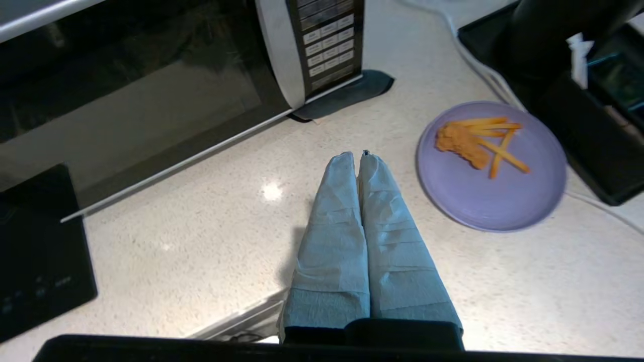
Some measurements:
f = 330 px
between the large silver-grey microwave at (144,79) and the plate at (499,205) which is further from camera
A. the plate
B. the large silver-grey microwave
A
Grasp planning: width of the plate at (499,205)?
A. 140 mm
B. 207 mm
B
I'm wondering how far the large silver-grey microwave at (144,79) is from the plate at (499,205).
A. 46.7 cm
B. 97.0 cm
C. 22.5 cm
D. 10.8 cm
A
